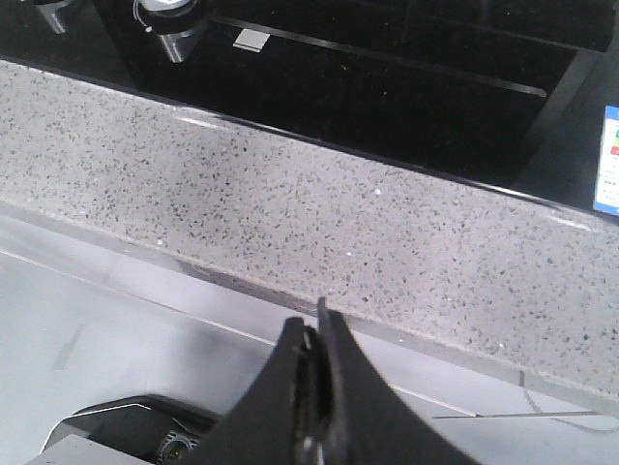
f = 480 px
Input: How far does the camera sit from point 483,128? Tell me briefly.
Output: Around 0.265 m.
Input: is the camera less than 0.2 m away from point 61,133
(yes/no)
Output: no
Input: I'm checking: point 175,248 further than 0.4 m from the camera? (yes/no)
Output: no
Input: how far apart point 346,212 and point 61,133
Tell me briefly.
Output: Just about 0.172 m.
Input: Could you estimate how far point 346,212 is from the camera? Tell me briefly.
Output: It's roughly 0.255 m from the lens.
